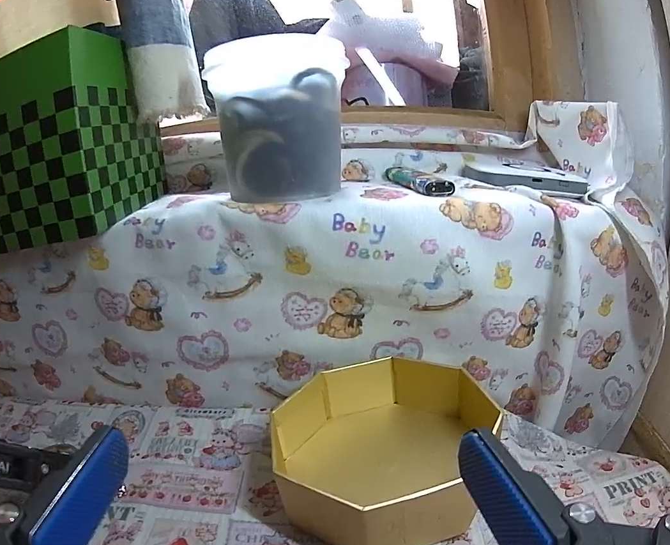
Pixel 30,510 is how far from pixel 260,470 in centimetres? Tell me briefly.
The Euclidean distance from pixel 260,470 to pixel 30,510 measures 17.6 centimetres.
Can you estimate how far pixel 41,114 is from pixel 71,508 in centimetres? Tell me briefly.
Taking depth into account, pixel 71,508 and pixel 41,114 are 21.3 centimetres apart.
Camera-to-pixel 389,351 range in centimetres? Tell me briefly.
The camera sees pixel 389,351 at a depth of 25.9 centimetres.
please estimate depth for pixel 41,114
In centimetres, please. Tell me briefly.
Pixel 41,114 appears at a camera distance of 16.6 centimetres.
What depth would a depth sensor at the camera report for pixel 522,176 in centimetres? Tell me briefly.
The z-distance from the camera to pixel 522,176 is 25.8 centimetres.
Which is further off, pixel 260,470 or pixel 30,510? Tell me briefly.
Of pixel 260,470 and pixel 30,510, the more distant from the viewpoint is pixel 260,470.
